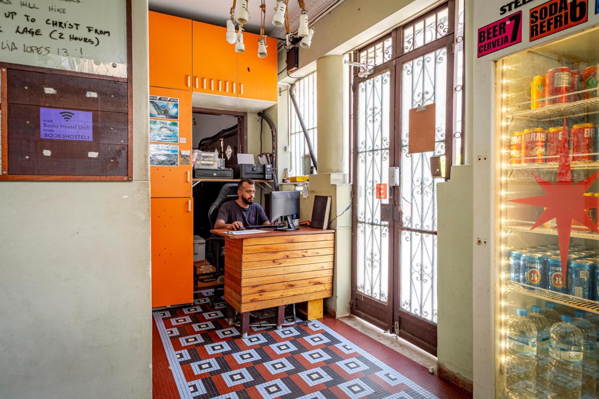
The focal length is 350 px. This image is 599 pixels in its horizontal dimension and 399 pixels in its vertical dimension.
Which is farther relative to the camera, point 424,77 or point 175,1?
point 175,1

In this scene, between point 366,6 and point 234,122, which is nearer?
point 366,6

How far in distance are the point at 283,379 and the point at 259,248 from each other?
1.13m

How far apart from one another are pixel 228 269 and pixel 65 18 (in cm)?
242

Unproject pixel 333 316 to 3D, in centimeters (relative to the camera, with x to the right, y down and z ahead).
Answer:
(37, 124, 370)

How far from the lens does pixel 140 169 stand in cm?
182

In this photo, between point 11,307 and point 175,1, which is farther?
point 175,1

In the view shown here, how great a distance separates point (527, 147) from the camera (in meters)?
1.85

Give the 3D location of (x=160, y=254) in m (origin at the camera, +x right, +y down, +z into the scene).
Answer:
(-1.54, 0.61, 3.87)

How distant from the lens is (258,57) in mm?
4500

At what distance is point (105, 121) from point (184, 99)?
2459mm

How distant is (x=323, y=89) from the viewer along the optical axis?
12.4 feet

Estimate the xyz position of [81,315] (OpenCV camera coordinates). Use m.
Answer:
(-1.07, 0.57, 1.71)

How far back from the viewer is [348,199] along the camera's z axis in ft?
12.2

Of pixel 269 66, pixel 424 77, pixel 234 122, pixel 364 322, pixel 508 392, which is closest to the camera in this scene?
pixel 508 392

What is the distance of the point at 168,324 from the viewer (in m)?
3.53

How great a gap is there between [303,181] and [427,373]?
2.50 m

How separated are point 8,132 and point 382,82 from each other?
2877 mm

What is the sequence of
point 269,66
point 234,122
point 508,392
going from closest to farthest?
point 508,392, point 269,66, point 234,122

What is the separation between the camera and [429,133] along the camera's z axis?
2.80 metres

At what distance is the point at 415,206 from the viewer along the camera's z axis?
299 cm

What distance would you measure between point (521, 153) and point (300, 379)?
204 centimetres

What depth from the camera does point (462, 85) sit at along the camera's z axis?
2537 millimetres
